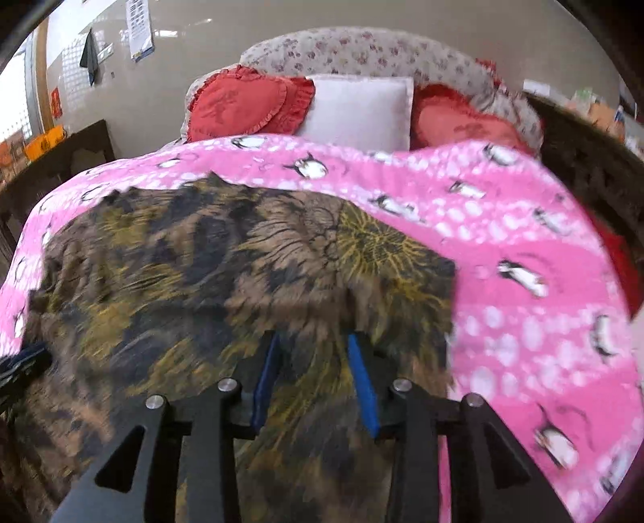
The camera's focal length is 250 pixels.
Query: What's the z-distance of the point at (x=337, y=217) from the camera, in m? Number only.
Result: 0.156
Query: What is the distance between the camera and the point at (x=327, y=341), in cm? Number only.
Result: 11.6
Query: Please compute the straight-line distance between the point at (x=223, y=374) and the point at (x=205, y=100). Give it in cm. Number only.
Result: 80.7
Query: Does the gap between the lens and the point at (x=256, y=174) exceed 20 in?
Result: No.
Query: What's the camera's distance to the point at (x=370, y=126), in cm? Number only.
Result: 51.7
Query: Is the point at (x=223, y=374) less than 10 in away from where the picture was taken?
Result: Yes.
